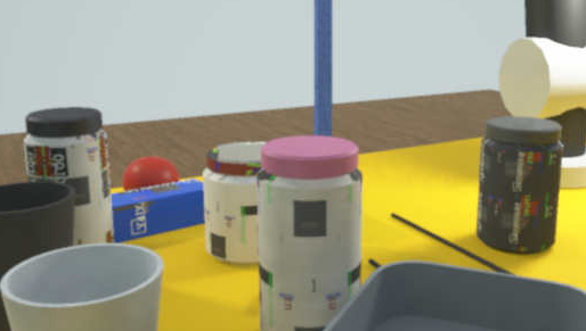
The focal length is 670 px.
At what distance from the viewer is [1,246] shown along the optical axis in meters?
0.47

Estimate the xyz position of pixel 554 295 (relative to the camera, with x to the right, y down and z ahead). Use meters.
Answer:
(0.185, 0.092, 0.466)

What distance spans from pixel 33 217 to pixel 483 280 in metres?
0.32

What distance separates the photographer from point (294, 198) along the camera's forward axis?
16.78 inches

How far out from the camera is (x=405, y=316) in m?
0.51

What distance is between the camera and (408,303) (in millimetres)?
513

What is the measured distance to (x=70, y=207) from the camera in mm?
493

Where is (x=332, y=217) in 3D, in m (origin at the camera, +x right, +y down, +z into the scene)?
(0.025, 0.034, 0.431)

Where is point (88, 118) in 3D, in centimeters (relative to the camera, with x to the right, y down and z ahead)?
(-15.9, -3.7, 53.5)

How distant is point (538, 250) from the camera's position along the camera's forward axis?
0.63m

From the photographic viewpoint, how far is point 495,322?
0.49m

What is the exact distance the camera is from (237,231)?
0.61 meters

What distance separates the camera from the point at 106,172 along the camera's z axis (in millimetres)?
560
